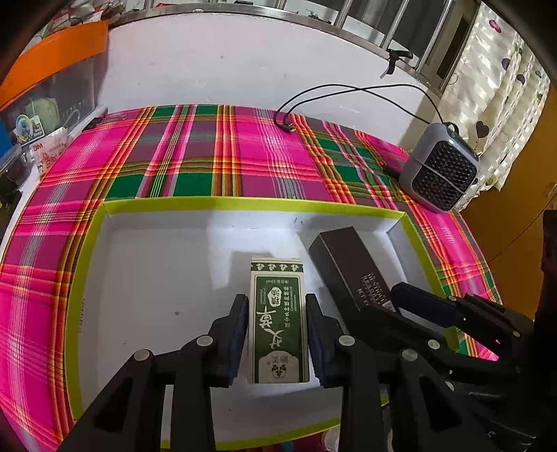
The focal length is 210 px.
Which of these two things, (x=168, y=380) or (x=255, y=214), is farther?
(x=255, y=214)

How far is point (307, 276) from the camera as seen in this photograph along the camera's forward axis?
161 mm

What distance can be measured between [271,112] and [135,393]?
409 millimetres

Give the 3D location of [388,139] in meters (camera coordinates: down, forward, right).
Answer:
(-0.332, 0.550, 0.355)

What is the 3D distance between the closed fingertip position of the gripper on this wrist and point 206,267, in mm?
54

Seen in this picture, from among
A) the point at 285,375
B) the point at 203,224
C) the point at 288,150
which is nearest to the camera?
the point at 285,375

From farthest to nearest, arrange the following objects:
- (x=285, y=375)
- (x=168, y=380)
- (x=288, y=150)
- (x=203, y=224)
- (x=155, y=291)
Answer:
1. (x=288, y=150)
2. (x=203, y=224)
3. (x=155, y=291)
4. (x=285, y=375)
5. (x=168, y=380)

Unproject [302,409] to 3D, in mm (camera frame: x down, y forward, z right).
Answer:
(105, 105, 17)

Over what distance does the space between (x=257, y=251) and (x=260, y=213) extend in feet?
0.095

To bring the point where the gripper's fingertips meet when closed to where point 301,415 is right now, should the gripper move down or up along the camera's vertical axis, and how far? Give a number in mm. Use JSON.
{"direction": "down", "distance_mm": 74}

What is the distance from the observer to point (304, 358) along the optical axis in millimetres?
94

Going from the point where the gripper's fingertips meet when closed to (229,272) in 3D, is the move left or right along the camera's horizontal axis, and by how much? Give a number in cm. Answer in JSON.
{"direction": "left", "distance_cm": 3.3}

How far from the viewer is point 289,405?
4.15 inches

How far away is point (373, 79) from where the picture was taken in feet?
1.261

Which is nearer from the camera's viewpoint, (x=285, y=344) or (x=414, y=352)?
(x=414, y=352)

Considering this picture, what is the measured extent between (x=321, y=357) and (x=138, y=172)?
0.766ft

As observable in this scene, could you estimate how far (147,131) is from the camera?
0.235 meters

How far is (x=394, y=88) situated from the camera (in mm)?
404

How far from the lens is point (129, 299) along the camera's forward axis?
0.117 meters

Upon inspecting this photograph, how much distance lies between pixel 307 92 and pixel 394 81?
0.854 feet

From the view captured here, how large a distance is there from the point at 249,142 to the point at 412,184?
0.244 meters

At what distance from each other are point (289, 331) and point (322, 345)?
0.082ft

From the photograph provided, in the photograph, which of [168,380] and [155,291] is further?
[155,291]

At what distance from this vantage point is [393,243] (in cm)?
20.8

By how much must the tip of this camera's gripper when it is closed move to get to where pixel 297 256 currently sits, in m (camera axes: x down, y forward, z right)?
(-0.025, 0.039, 0.017)

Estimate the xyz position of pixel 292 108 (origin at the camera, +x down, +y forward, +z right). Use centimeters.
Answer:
(-31.2, 41.9, 3.8)

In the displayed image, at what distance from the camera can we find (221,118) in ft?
0.936
